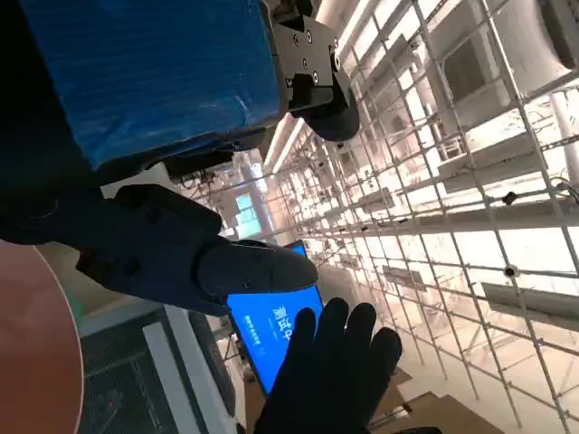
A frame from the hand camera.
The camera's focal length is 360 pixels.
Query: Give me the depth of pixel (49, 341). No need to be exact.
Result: 315 mm
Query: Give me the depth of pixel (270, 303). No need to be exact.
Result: 1168 mm
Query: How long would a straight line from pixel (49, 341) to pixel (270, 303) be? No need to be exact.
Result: 883 mm
